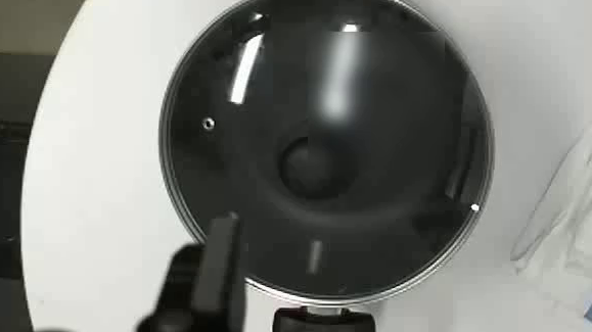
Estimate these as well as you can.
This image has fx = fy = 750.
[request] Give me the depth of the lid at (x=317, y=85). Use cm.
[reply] 63.0 centimeters
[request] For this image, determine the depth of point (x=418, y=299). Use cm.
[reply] 70.3 centimeters
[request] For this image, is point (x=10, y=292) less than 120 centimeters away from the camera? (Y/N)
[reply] N
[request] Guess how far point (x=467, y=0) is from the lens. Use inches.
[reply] 23.8 inches
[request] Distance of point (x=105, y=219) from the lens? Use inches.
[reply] 29.6 inches
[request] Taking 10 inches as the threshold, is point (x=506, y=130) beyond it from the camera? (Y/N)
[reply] Y
